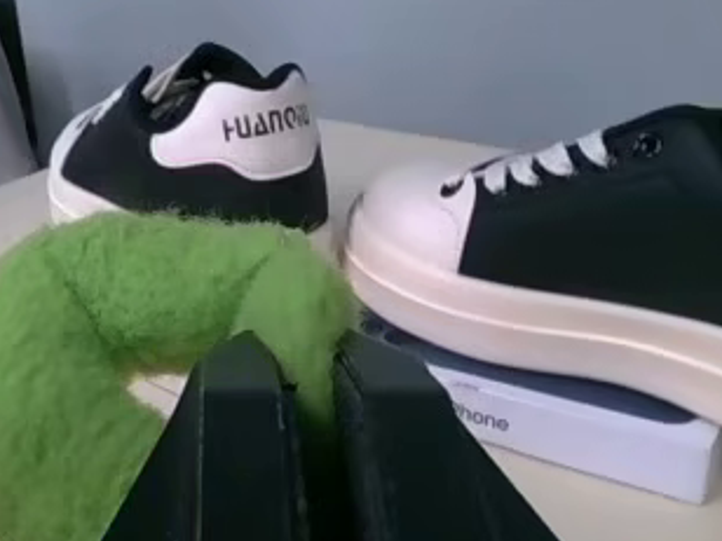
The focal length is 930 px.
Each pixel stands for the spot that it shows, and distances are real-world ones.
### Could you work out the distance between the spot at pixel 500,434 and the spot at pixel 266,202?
about 13.9 centimeters

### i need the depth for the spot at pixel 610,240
about 34.9 centimeters

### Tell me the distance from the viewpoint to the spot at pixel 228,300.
about 10.4 centimeters

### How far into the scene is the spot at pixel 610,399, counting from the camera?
about 37.0 centimeters

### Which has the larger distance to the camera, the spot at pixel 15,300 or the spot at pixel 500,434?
the spot at pixel 500,434

